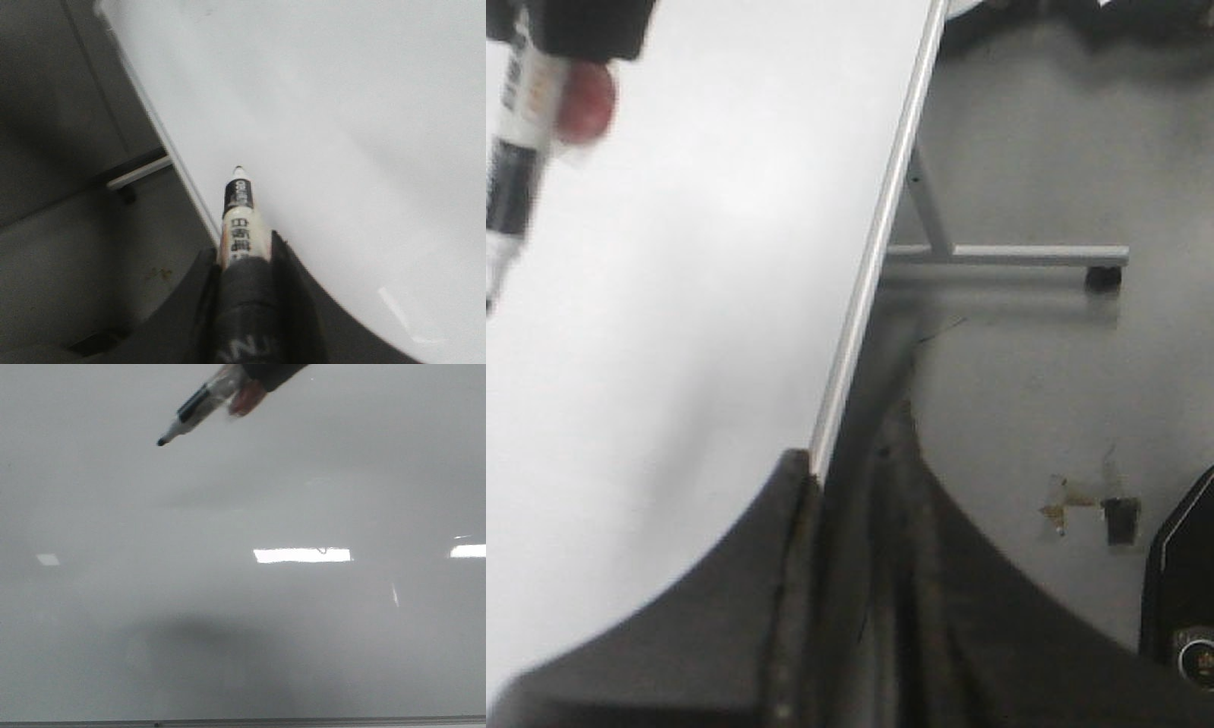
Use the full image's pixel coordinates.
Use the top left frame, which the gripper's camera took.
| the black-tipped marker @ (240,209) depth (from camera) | 12.7 centimetres |
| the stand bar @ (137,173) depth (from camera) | 118.4 centimetres |
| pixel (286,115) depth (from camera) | 38.3 centimetres |
